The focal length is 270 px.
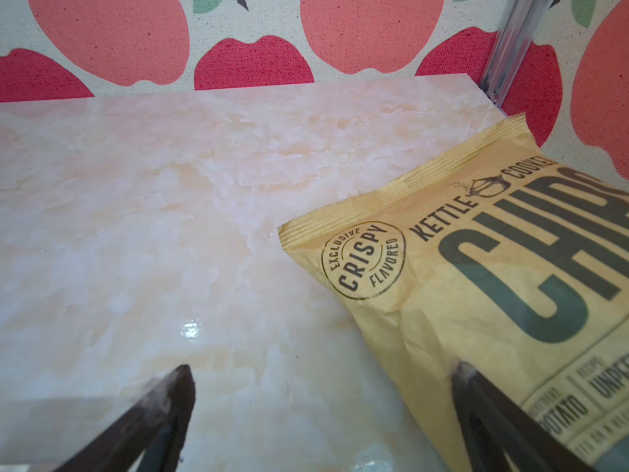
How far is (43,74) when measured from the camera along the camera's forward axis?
399 millimetres

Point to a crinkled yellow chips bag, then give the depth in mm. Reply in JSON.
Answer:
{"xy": [514, 286], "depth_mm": 105}

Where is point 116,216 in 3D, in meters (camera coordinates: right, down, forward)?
(-0.177, -0.017, 0.240)

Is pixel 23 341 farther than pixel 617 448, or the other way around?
pixel 23 341

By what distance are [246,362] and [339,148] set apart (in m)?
0.220

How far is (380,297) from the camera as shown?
0.121 m

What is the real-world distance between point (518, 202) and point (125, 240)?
0.275 metres

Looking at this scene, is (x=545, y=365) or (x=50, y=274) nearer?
(x=545, y=365)

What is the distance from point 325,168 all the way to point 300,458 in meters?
0.218

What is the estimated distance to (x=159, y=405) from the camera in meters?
0.082

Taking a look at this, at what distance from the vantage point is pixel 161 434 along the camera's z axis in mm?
83

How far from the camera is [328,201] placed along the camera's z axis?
243 mm

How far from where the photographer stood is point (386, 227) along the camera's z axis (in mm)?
143

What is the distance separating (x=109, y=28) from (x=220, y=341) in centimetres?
43.7

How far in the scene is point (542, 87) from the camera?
35.2cm

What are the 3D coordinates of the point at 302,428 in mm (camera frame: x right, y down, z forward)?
(-6, 94, 141)

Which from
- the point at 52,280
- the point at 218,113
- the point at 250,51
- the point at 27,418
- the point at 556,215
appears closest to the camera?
the point at 556,215

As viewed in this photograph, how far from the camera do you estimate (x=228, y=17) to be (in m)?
0.355
